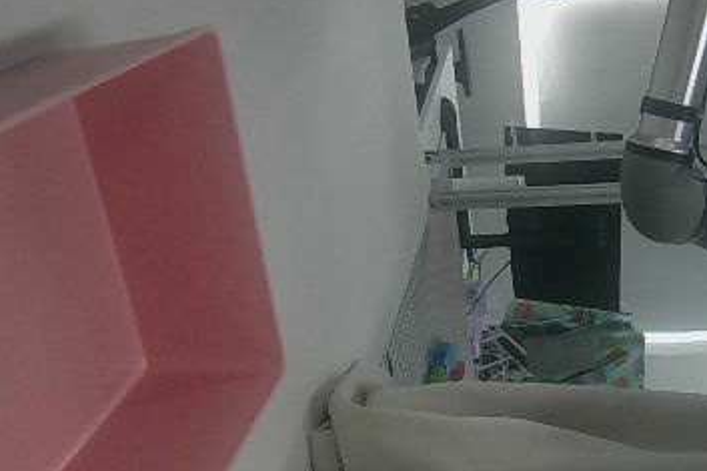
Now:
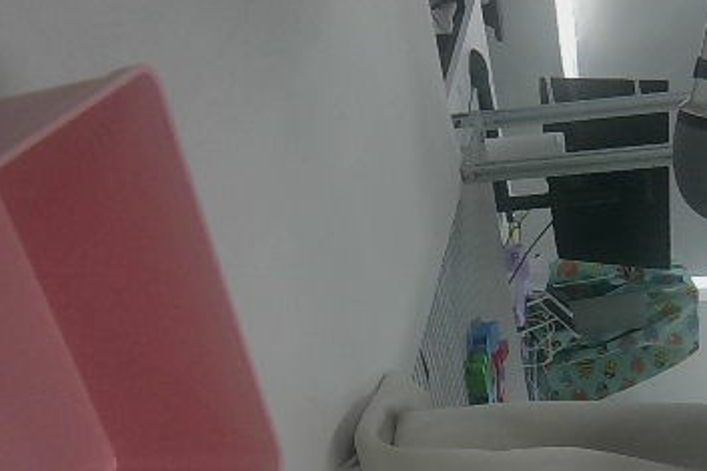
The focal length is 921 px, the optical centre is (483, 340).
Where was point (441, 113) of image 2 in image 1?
[414, 141]
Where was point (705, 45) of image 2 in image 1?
[651, 85]
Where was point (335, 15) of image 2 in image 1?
[329, 37]
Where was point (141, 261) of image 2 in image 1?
[187, 186]
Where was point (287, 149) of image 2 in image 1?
[285, 142]
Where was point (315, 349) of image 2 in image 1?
[299, 320]
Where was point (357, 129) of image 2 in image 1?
[342, 139]
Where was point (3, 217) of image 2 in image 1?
[79, 144]
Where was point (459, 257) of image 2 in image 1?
[424, 275]
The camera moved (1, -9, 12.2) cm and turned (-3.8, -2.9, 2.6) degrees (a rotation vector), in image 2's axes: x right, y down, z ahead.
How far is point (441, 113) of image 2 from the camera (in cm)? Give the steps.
Same point in image 1: (414, 141)
Lens distortion: small
Corrected for the turn = (414, 141) rotated by (3.8, 2.9, -2.6) degrees = (450, 79)
Parallax in y = 79 - 113 = -34 px
Pixels from centre = 79 - 340 = -261 px
Depth = (focal length · move down - pixels from centre · move ahead) / parallax = (921 · (-9) - (-261) · 12.2) / (-34) = (-8289 - (-3184.2)) / (-34) = -5104.8 / (-34) = 150.1 cm
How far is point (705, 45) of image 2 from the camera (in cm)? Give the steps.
Same point in image 1: (651, 85)
Lens distortion: small
Corrected for the turn = (651, 85) rotated by (3.8, 2.9, -2.6) degrees = (690, 6)
Parallax in y = 6 - 45 = -39 px
Pixels from centre = 6 - 340 = -334 px
Depth = (focal length · move down - pixels from centre · move ahead) / parallax = (921 · (-9) - (-334) · 12.2) / (-39) = (-8289 - (-4074.8)) / (-39) = -4214.2 / (-39) = 108.1 cm
